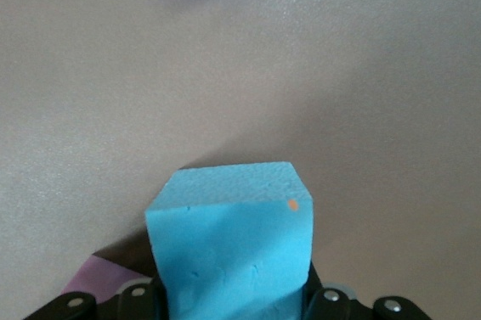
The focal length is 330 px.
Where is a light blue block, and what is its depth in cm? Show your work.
Location: (230, 227)
Edge pixels: (154, 256), (310, 256)
Apparent size = 310 - 154 = 156 px
Physical size ≈ 5.7 cm
Distance = focal length * physical size / apparent size = 330 * 5.7 / 156 = 12.1 cm
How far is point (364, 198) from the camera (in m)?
0.182
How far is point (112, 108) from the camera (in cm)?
16.1
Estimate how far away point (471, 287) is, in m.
0.200
